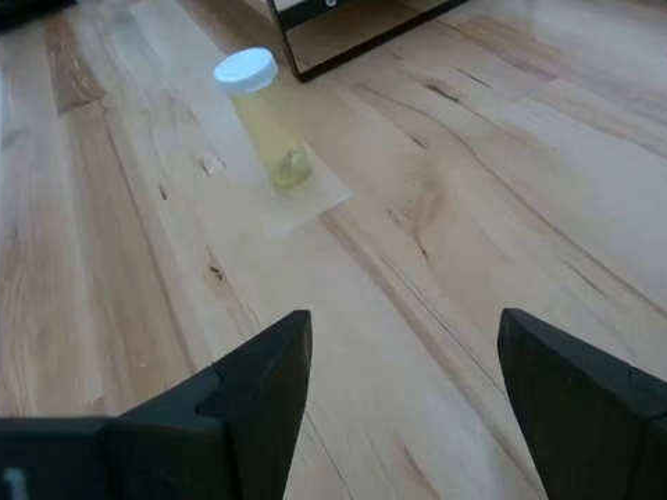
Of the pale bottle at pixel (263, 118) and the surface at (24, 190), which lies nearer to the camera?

The pale bottle at pixel (263, 118).

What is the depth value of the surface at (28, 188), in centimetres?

About 30 centimetres.

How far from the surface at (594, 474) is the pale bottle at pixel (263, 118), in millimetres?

About 181 millimetres.

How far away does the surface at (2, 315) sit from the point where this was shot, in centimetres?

About 23 centimetres.

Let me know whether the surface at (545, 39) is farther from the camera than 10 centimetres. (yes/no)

Yes.

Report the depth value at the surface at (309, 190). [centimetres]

About 23 centimetres.

